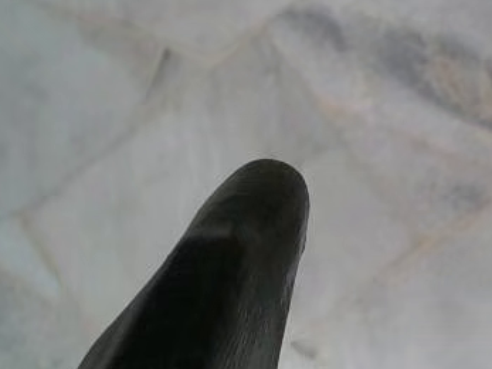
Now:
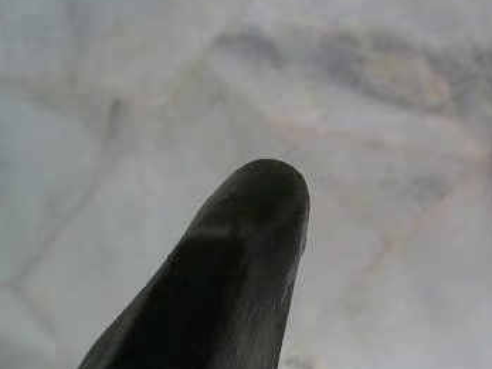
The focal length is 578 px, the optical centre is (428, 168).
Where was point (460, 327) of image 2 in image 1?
[472, 340]
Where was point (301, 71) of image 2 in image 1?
[362, 59]
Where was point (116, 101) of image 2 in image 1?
[168, 52]
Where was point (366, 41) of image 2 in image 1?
[432, 43]
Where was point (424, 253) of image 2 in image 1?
[450, 261]
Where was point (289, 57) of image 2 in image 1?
[353, 43]
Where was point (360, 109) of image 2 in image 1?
[414, 108]
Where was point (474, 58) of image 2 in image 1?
out of view
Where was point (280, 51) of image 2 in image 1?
[344, 36]
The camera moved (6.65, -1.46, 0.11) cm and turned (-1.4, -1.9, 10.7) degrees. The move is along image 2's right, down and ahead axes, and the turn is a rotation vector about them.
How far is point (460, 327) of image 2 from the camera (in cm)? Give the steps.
In image 1: (472, 340)
Lens distortion: small
With the camera's turn undone = (472, 340) rotated by (1.4, 1.9, -10.7) degrees = (521, 313)
Disparity in x = 521 − 460 = 61 px
Pixels from centre = 521 − 428 = 93 px
Depth = (focal length × move right − pixels from centre × move ahead) / disparity = (578 × 6.65 − 93 × 0.11) / 61 = (3843.7 − 10.23) / 61 = 3833.47 / 61 = 62.8 cm
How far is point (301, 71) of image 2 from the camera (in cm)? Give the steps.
In image 1: (362, 59)
Lens distortion: small
With the camera's turn undone = (362, 59) rotated by (1.4, 1.9, -10.7) degrees = (361, 57)
Disparity in x = 361 − 301 = 60 px
Pixels from centre = 361 − 428 = -67 px
Depth = (focal length × move right − pixels from centre × move ahead) / disparity = (578 × 6.65 − (-67) × 0.11) / 60 = (3843.7 − (-7.37)) / 60 = 3851.07 / 60 = 64.2 cm
